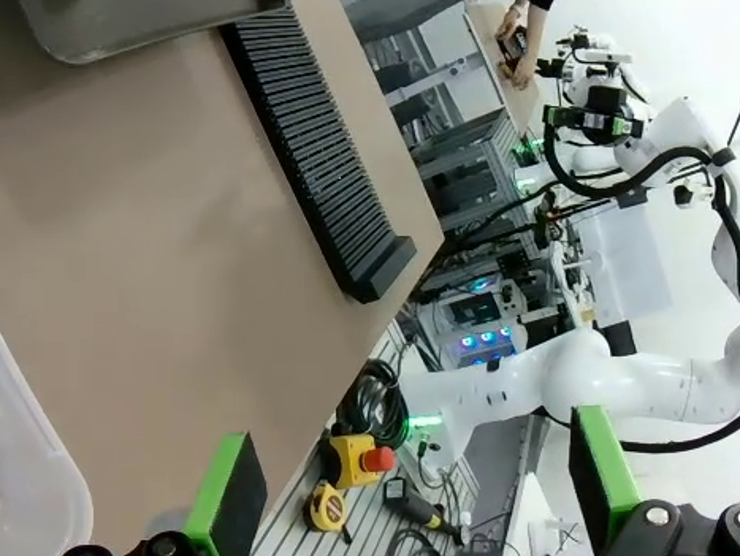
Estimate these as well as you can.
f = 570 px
<question>Point (574,60) — depth? No need to be exact.</question>
<answer>0.8 metres.</answer>
<question>please estimate depth for point (474,292)
No need to be exact.</question>
<answer>2.9 metres.</answer>
<question>Find the depth of point (447,208). No need to be exact.</question>
<answer>2.9 metres.</answer>
